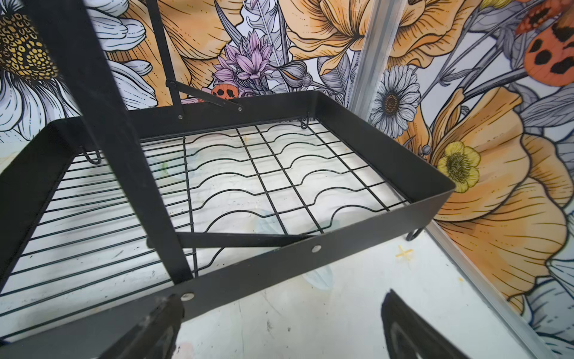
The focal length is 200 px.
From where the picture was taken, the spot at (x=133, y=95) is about 36.7 cm away.
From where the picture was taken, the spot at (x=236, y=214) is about 24.7 cm away.
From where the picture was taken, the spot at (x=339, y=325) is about 17.5 cm away.
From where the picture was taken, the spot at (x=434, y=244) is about 23.5 cm away.
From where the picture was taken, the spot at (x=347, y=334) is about 17.0 cm away.
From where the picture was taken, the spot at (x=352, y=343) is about 16.5 cm away.
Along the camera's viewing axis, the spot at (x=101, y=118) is 6.4 cm out.
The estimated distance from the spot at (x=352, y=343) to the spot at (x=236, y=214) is 16.7 cm.
